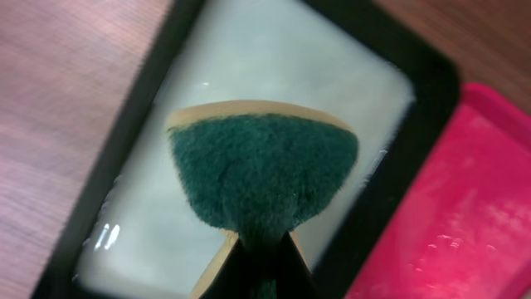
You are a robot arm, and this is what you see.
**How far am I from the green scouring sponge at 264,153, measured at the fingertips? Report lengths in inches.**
1.5

